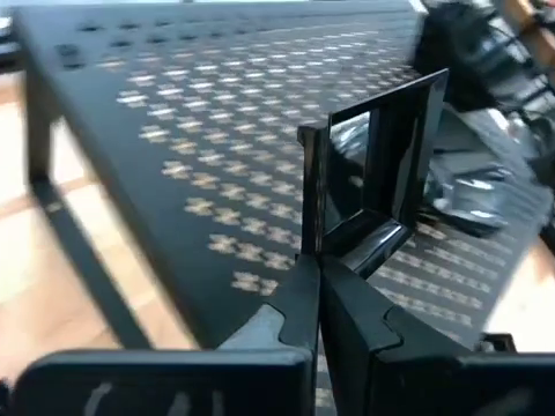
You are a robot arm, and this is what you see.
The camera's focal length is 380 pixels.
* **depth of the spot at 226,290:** 0.14 m.
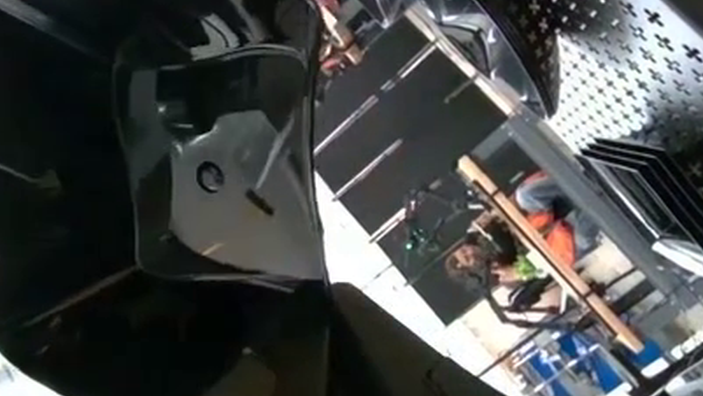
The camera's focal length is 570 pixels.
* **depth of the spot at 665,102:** 0.23 m.
